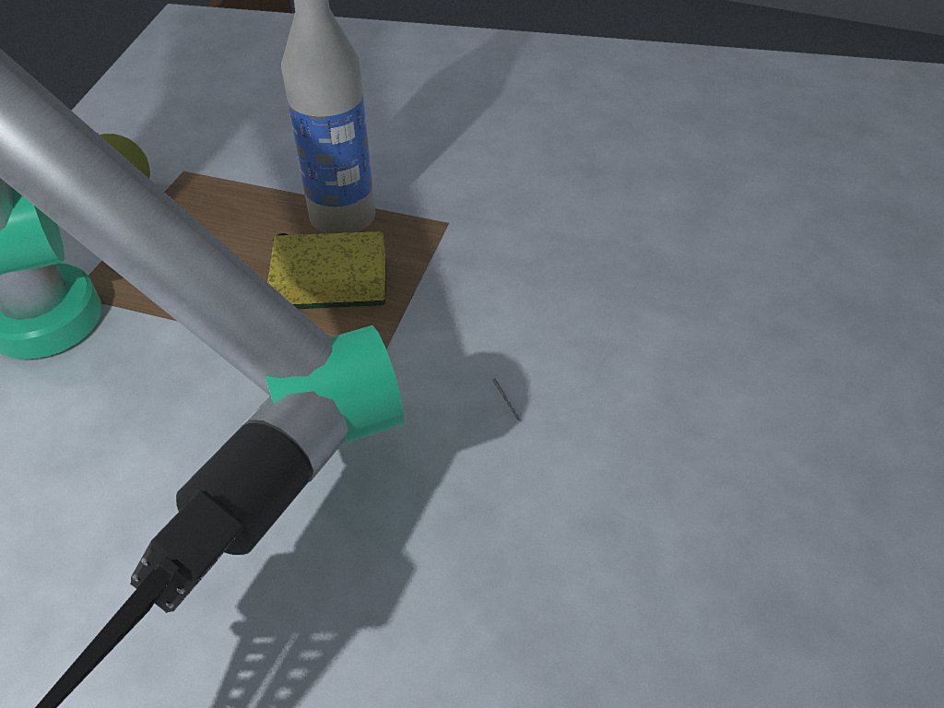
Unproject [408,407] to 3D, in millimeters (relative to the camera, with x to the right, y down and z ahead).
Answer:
(-58, 49, 726)

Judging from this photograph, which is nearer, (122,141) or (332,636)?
(332,636)

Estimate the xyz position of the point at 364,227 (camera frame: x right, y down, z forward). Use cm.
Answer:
(-12.1, -14.3, 89.2)

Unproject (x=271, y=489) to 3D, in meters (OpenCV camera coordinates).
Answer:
(-0.132, 0.089, 0.518)

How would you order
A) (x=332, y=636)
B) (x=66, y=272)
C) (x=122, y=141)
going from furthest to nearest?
(x=122, y=141)
(x=66, y=272)
(x=332, y=636)

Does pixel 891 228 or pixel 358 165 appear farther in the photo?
pixel 891 228

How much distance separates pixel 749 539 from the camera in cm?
63.8

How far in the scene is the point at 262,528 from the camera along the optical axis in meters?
0.51

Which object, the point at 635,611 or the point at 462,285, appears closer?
the point at 635,611

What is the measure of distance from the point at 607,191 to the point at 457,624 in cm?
55.9

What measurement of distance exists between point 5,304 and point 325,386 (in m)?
0.37

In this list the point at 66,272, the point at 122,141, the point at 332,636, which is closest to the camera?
the point at 332,636

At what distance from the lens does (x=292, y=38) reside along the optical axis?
29.05 inches

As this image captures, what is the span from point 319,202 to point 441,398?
27.6 cm

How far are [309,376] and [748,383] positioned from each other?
0.42m

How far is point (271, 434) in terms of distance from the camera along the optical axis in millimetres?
535

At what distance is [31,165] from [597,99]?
776 millimetres

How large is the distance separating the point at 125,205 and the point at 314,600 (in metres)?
0.32

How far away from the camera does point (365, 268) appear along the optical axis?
31.16 inches

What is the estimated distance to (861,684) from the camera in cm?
56.3

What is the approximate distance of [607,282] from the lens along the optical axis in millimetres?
839

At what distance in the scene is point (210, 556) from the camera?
0.47 metres

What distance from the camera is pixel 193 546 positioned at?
0.46 m
